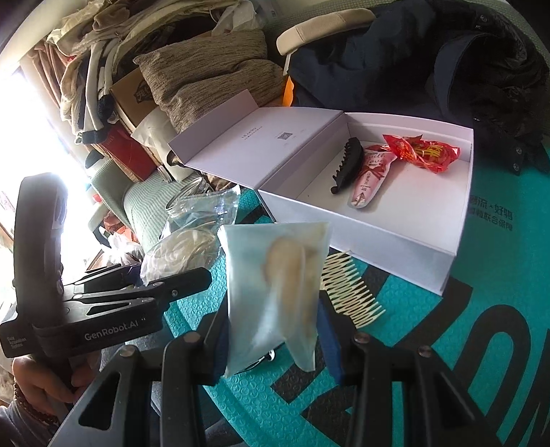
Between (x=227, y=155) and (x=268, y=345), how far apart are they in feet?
1.056

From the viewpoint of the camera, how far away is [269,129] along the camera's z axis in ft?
1.195

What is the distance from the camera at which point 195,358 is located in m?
0.066

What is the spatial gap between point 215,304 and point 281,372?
0.389 ft

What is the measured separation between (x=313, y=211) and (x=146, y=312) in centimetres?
16.7

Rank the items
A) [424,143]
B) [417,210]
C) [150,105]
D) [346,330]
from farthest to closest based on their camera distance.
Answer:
1. [150,105]
2. [424,143]
3. [417,210]
4. [346,330]

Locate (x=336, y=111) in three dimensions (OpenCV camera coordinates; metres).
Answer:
(0.107, -0.196, 0.341)

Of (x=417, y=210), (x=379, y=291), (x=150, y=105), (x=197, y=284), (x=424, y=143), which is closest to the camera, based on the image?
(x=197, y=284)

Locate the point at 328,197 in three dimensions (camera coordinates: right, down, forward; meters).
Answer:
(0.072, -0.036, 0.291)

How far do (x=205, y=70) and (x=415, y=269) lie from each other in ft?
1.828

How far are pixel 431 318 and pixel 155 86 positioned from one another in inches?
25.73

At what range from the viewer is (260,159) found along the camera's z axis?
1.005ft

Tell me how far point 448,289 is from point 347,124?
31.1 cm

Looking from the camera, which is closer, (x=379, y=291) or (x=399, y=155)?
(x=379, y=291)

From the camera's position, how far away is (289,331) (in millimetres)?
98

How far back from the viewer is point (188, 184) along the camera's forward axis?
13.81 inches

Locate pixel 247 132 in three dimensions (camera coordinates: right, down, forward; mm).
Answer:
(-50, -170, 387)

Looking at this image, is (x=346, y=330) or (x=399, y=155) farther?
(x=399, y=155)

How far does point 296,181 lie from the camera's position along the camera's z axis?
1.002ft

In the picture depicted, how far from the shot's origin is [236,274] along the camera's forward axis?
0.104 m

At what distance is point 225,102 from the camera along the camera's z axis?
424 mm

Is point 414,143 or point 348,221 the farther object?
point 414,143

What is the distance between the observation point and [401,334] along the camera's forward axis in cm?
14.6
